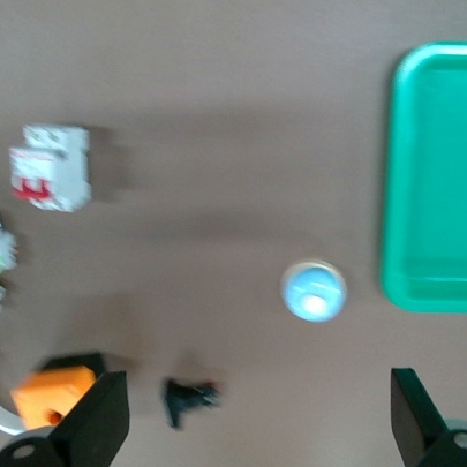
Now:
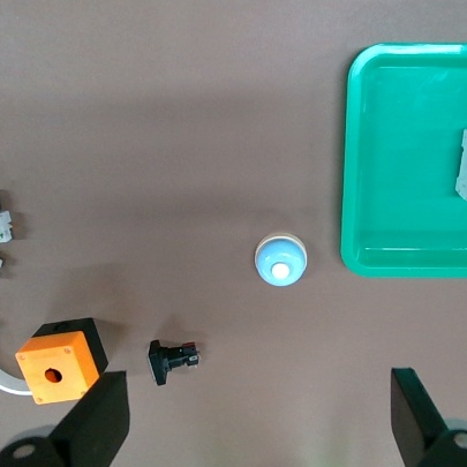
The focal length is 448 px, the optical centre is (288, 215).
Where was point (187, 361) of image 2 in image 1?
[205, 402]
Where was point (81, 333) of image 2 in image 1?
[86, 370]
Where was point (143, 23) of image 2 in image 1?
[161, 23]
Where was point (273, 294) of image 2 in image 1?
[305, 330]
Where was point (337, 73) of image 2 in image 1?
[380, 78]
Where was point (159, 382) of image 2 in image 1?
[173, 424]
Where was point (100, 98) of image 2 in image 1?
[112, 108]
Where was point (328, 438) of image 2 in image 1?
out of view
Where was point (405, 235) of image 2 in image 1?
[456, 264]
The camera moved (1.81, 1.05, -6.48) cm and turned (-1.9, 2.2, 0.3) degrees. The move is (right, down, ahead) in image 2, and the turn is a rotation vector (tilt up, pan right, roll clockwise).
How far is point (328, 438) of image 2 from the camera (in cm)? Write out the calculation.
Match in image 1: out of view, so can't triangulate
Estimated depth ≈ 65.4 cm
